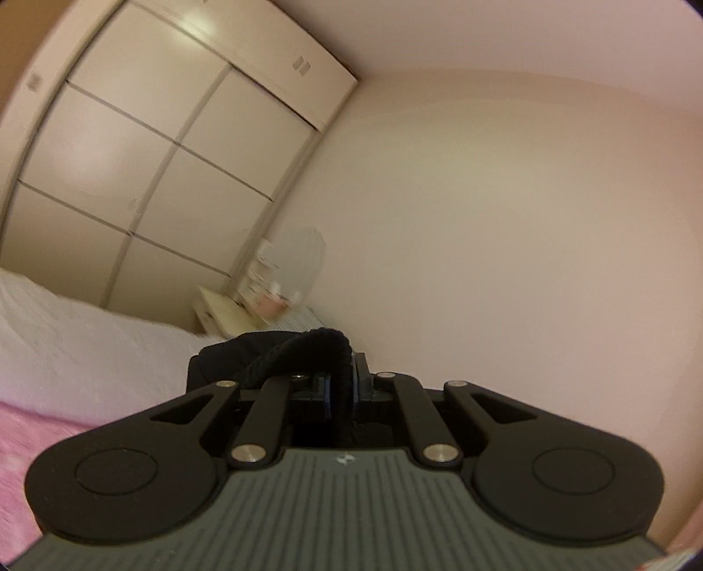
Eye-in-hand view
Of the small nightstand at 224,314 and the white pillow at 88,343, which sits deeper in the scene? the small nightstand
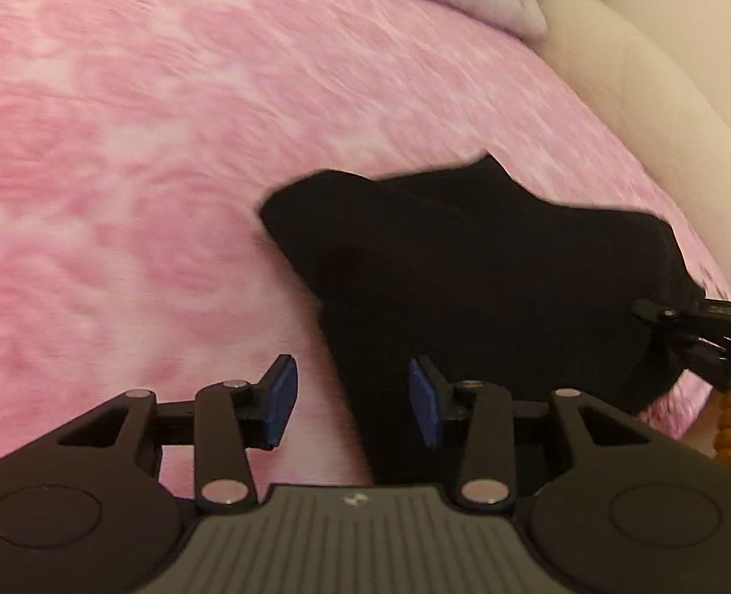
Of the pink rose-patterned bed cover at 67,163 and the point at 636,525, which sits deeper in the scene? the pink rose-patterned bed cover at 67,163
